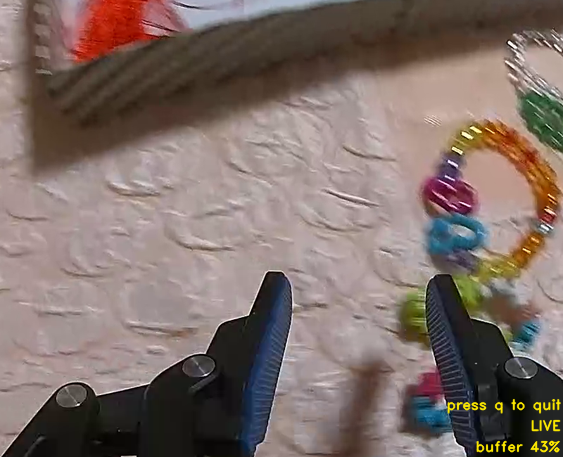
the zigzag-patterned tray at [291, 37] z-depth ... 6.3 inches
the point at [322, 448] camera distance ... 5.4 inches
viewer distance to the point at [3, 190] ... 6.1 inches
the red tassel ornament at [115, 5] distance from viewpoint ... 6.9 inches
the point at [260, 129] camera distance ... 6.7 inches
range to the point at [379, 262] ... 6.2 inches
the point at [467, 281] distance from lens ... 6.1 inches
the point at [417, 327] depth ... 5.9 inches
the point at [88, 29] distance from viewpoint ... 6.7 inches
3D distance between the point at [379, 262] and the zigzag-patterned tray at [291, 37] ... 3.7 inches
